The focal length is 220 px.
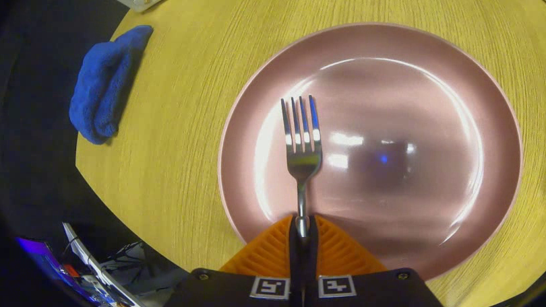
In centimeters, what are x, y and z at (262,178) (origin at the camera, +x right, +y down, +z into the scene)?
(-0.7, 1.9, 14.1)

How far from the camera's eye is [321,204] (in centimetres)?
13.3

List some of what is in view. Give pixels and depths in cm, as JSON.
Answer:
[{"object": "fork", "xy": [301, 141], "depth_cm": 13.5}, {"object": "pink plate", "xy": [462, 83], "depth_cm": 9.3}]

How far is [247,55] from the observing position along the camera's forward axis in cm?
16.5

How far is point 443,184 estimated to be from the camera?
0.103m

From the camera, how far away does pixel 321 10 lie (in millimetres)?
145

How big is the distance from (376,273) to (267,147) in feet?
0.341

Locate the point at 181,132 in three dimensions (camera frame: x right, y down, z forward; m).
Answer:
(-0.082, -0.020, 0.185)

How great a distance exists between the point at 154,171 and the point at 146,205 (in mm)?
44

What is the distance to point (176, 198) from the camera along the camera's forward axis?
183 millimetres

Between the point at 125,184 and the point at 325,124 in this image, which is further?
the point at 125,184

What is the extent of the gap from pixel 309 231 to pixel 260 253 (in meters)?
0.034

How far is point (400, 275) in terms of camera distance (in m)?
0.062

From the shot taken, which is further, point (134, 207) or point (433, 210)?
point (134, 207)

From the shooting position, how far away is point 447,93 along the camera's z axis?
0.102 meters

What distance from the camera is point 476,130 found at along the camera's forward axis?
0.094 meters

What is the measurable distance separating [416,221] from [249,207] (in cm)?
10.5

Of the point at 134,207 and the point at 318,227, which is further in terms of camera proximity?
the point at 134,207
